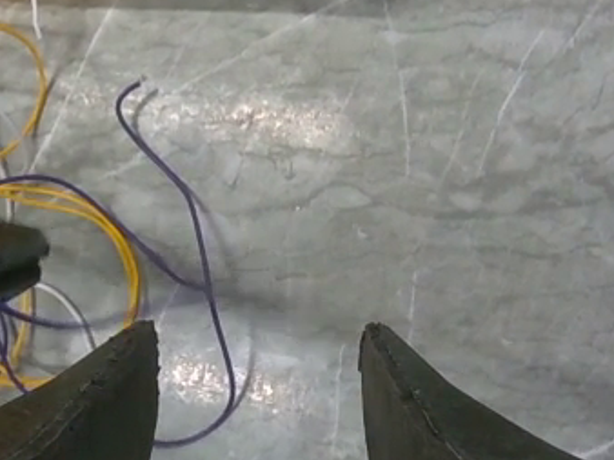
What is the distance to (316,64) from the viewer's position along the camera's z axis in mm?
248

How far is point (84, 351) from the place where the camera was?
27.1 cm

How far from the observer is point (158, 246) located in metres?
0.263

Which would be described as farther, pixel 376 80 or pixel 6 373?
pixel 6 373

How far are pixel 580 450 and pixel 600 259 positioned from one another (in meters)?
0.061

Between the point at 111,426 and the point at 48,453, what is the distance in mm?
27

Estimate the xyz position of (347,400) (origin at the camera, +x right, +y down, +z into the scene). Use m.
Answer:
(0.014, 0.059, 0.245)

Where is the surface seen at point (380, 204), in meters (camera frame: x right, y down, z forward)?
(0.025, -0.008, 0.243)

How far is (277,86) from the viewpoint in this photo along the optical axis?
0.252 metres

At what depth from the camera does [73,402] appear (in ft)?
0.317

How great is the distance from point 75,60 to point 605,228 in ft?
0.651

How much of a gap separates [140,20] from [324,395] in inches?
5.99

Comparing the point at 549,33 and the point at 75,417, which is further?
the point at 549,33

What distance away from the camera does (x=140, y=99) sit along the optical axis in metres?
0.265

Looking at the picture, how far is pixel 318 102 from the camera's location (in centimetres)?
24.8

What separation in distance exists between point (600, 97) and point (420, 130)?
0.184 ft

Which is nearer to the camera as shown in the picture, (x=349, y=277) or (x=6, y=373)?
(x=349, y=277)

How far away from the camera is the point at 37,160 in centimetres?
27.6

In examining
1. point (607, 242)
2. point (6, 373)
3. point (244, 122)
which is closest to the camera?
point (607, 242)

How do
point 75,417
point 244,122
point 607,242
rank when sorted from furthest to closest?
1. point 244,122
2. point 607,242
3. point 75,417

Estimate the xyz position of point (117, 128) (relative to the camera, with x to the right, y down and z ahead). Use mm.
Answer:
(-71, -38, 267)

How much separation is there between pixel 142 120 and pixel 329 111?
71 mm

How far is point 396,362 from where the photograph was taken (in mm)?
116
